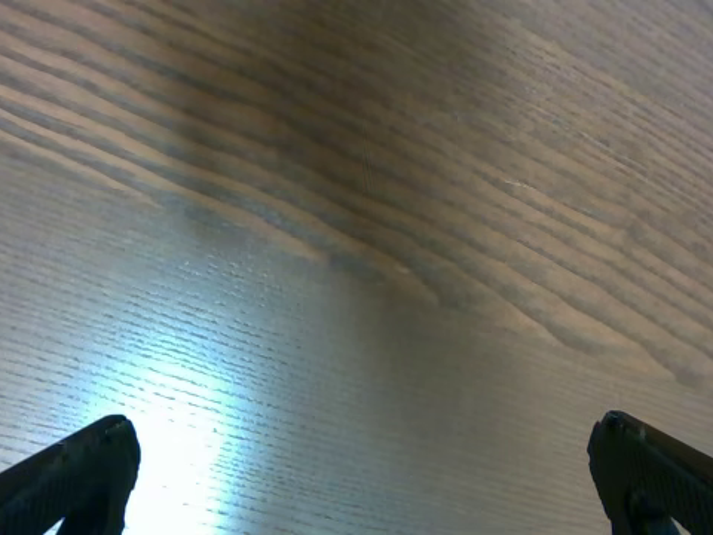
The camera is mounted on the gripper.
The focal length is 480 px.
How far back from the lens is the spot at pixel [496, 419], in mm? I'd say 257 mm.
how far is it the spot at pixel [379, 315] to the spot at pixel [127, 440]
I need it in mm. roughly 153 mm
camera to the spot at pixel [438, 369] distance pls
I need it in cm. 24.6 cm.
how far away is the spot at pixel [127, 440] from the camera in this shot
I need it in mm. 94 mm or so.
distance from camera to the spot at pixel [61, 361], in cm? Depth: 20.7 cm.
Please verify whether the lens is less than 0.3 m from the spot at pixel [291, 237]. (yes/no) yes
